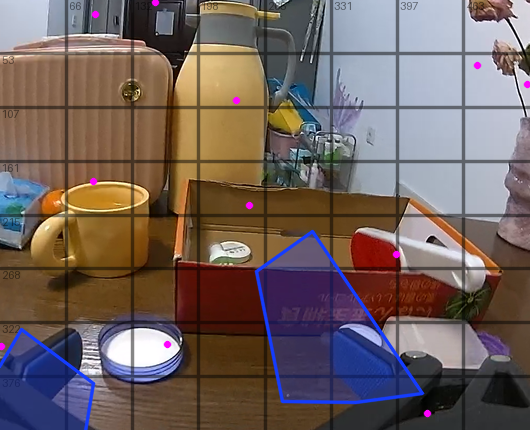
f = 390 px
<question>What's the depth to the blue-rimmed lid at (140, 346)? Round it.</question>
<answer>Roughly 29 cm from the viewpoint.</answer>
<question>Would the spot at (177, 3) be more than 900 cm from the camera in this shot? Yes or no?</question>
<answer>No</answer>
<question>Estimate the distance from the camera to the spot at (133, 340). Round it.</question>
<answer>That's 29 cm.</answer>
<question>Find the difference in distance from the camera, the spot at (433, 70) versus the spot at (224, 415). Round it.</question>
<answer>Roughly 114 cm farther from the camera.</answer>
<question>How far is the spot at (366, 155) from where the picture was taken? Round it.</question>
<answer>Estimated at 202 cm.</answer>
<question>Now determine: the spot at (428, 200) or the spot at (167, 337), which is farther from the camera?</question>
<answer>Farther: the spot at (428, 200)</answer>
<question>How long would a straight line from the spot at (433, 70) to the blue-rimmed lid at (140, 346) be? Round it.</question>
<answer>150 cm or so.</answer>
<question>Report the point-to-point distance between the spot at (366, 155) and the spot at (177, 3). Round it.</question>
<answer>It's about 342 cm.</answer>
